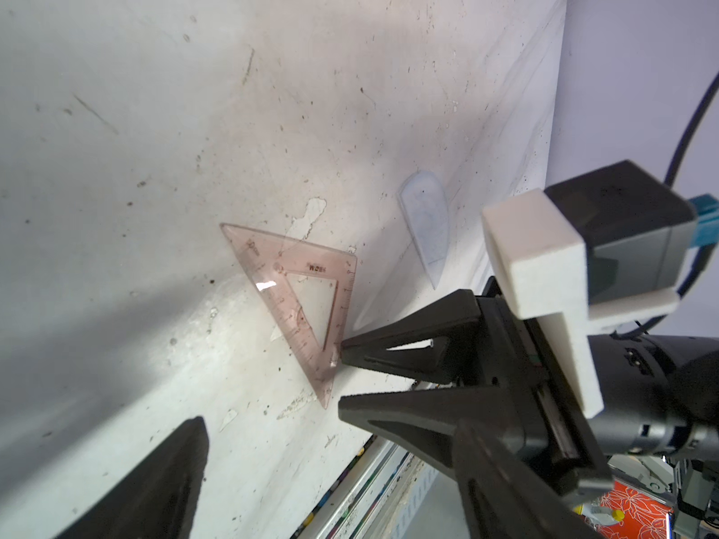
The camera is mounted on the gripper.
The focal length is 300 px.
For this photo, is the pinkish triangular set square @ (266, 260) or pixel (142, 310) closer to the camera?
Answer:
Pixel (142, 310)
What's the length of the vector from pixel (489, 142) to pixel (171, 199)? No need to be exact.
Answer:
323 mm
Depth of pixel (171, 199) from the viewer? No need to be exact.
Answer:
98 mm
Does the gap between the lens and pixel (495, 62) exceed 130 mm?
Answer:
Yes
